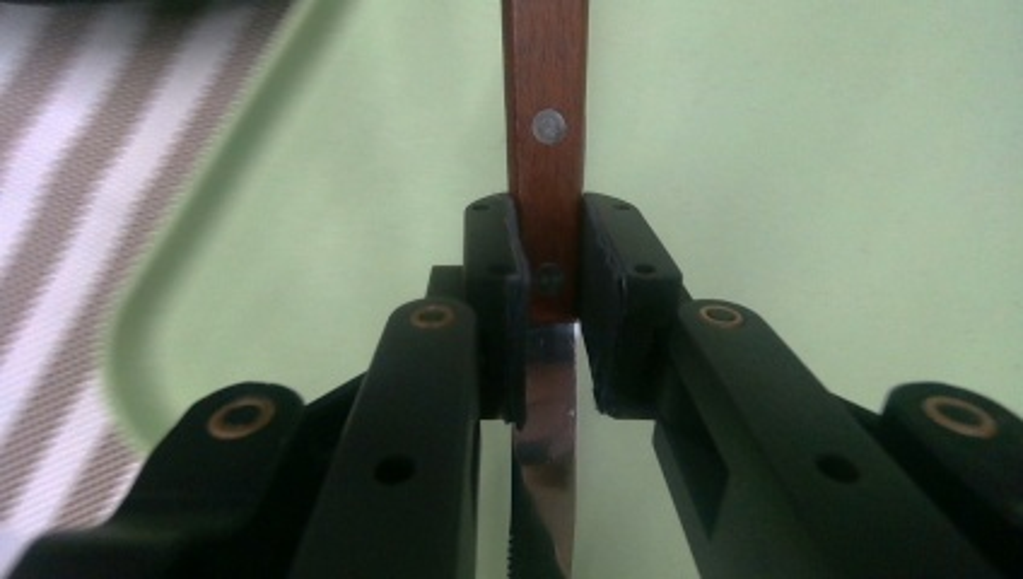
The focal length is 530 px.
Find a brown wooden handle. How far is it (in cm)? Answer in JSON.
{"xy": [551, 167], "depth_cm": 9.6}
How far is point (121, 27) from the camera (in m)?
0.141
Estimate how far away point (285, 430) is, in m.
0.062
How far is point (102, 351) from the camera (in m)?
0.136
